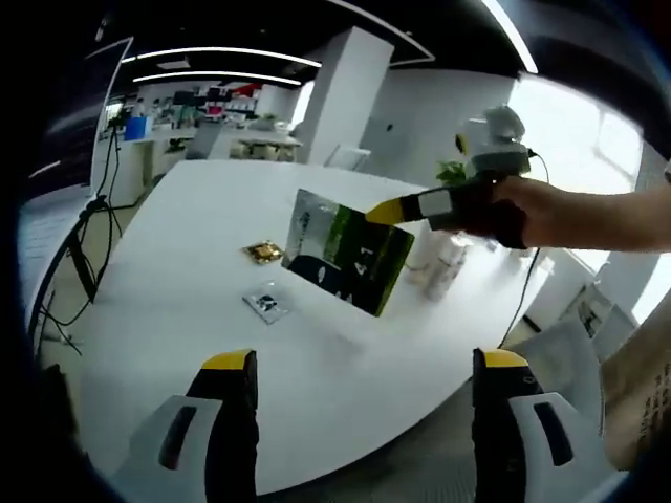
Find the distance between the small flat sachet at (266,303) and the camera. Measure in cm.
28.2

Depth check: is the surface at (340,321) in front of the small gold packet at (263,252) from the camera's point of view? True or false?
True.

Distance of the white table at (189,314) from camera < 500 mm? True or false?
True.

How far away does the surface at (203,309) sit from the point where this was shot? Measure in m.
0.232

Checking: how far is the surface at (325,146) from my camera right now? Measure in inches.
102.1

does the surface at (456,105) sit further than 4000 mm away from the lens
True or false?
False.

